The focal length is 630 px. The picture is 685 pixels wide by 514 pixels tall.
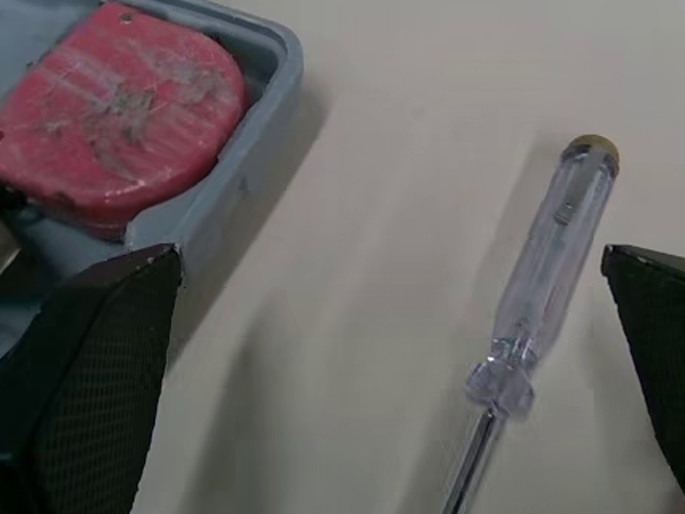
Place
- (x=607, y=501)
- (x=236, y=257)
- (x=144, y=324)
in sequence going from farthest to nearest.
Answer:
(x=236, y=257) > (x=607, y=501) > (x=144, y=324)

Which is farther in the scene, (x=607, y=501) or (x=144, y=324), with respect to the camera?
(x=607, y=501)

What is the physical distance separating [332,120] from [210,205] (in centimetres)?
5.0

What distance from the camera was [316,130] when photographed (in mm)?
168

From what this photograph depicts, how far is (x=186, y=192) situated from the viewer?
5.58 inches

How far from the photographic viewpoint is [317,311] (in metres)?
0.144

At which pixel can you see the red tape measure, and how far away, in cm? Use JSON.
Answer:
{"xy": [114, 130], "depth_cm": 15.0}

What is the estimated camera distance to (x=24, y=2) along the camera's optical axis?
19.7 centimetres

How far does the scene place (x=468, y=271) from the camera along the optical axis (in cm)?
14.6

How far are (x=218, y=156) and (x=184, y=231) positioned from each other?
23 millimetres

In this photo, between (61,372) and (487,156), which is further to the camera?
(487,156)

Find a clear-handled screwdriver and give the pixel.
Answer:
(536, 292)

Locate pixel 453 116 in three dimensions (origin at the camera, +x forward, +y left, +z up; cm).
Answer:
(16.9, -3.0, 3.8)

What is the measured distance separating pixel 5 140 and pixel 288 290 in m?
0.079

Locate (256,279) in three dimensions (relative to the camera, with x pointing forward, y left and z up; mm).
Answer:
(148, 20, -5)

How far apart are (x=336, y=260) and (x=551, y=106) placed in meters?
0.074

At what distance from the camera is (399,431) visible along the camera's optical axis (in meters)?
0.131

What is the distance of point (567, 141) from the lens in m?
0.163

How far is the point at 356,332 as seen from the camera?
141mm
